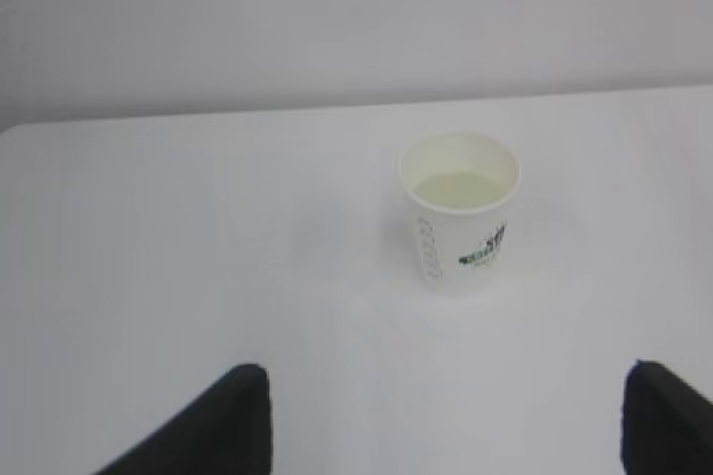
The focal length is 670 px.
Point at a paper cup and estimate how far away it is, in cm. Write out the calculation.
Location: (459, 179)
Edge pixels: (451, 135), (485, 279)
Apparent span = sqrt((485 - 451)**2 + (279 - 135)**2) = 148 px
True span ~ 11.3 cm
Depth = focal length * true span / apparent span = 670 * 11.3 / 148 = 51.2 cm
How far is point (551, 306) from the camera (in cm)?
52.9
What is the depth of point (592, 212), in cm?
59.8
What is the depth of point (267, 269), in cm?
55.9
